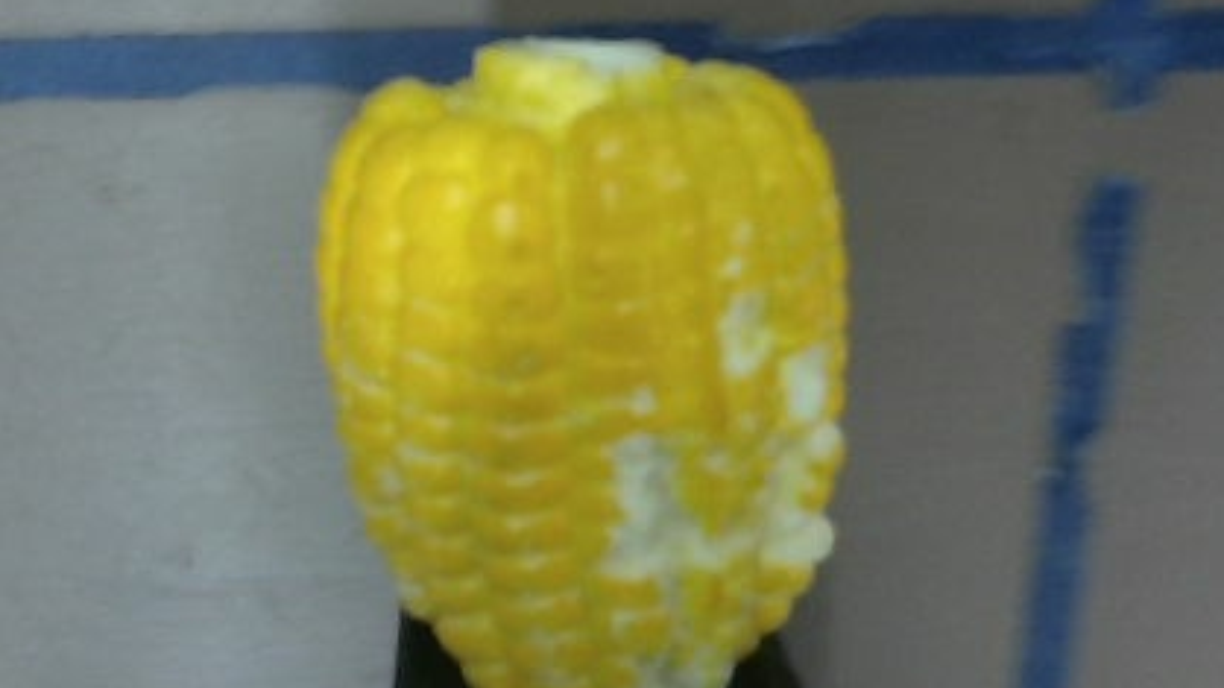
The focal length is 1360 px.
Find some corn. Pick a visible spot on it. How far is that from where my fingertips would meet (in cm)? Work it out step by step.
Where the fingertips would meet: pixel (572, 644), depth ≈ 16.0 cm
Corn: pixel (581, 253), depth ≈ 11.6 cm
Ahead = object depth - fingertip depth = 11.6 - 16.0 = -4.4 cm
Right of the fingertips ≈ -0.3 cm
Down from the fingertips ≈ -4.9 cm
Distance = sqrt(ahead^2 + right^2 + down^2) = sqrt((-4.4)^2 + (-0.3)^2 + (-4.9)^2) = 6.6 cm
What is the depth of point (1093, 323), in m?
0.223
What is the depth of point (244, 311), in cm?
22.0
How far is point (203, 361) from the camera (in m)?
0.223
